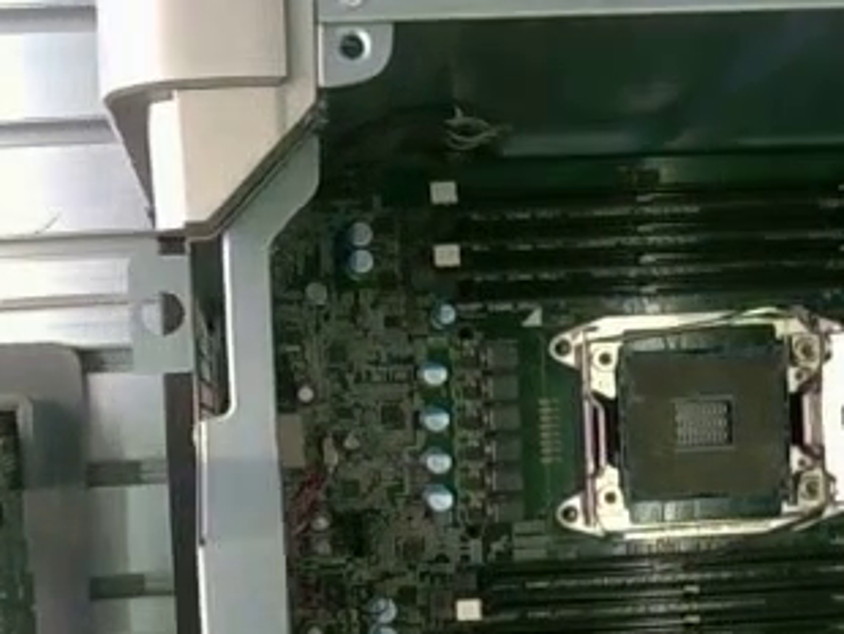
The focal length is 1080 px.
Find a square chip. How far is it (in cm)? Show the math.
Pixel: (701, 393)
Endpoints: (619, 416), (788, 416)
Span in the image = 788 − 619 = 169 px
Actual span ≈ 5.8 cm
Depth = focal length × actual span ÷ span in the image = 1080 × 5.8 ÷ 169 = 37.1 cm
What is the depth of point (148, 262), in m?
0.222
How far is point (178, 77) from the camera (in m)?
0.205
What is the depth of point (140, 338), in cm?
22.2
